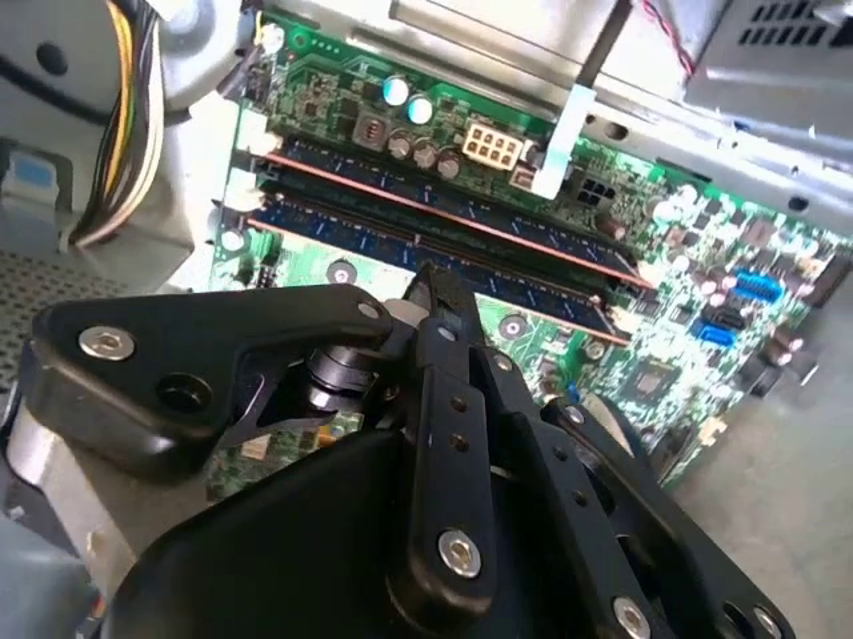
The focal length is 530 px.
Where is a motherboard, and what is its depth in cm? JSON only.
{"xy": [653, 292], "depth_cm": 19.5}
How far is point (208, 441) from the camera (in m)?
0.066
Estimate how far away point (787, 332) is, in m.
0.225
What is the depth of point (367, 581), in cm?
6.1
